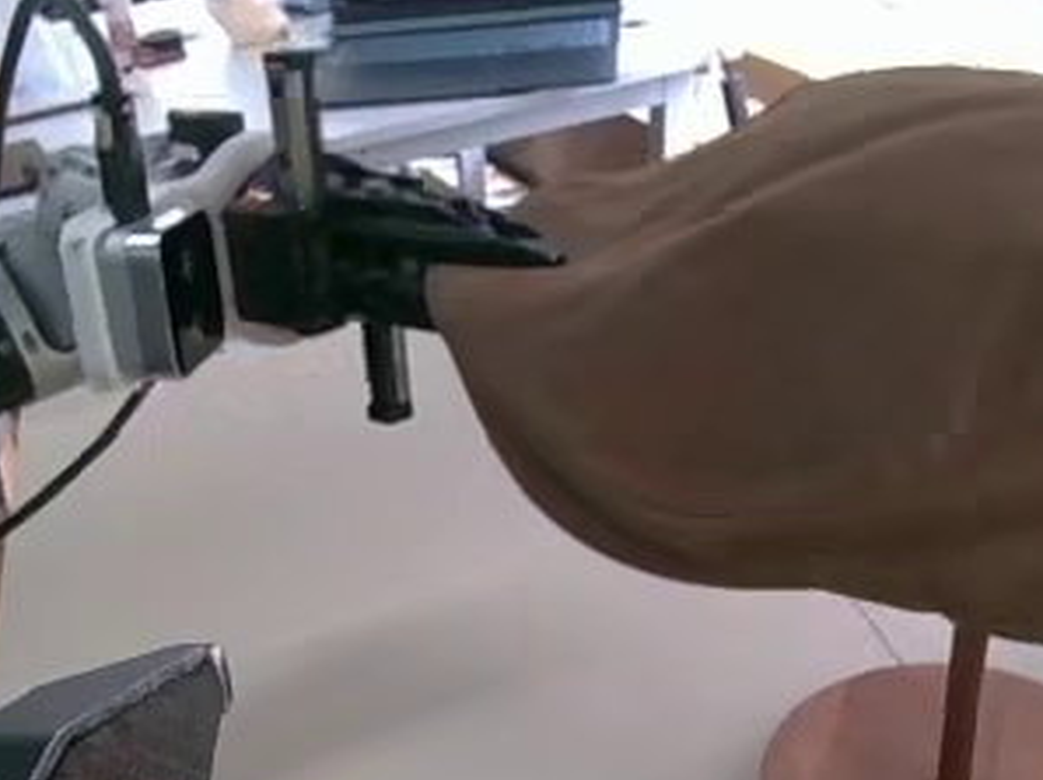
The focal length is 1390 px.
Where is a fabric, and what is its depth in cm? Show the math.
Pixel: (943, 341)
Opposite edges: (828, 587), (919, 71)
Size in the image = sqrt((919 - 828)^2 + (587 - 71)^2) = 524 px
True size: about 14.7 cm
Depth = focal length * true size / size in the image = 1390 * 14.7 / 524 = 39.0 cm
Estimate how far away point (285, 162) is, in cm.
44.8
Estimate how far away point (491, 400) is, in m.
0.41
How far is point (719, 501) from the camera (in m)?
0.39
